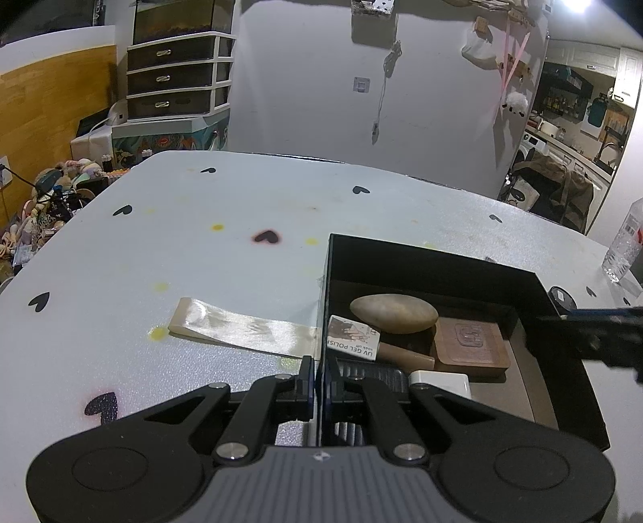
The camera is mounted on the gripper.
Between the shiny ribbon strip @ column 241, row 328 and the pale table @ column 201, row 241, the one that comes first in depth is the shiny ribbon strip.
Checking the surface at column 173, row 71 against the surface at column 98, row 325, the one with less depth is the surface at column 98, row 325.
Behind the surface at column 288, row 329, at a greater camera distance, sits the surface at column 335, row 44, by 20.3 in.
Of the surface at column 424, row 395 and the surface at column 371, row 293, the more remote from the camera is the surface at column 371, row 293.
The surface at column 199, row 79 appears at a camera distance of 26.8 in.
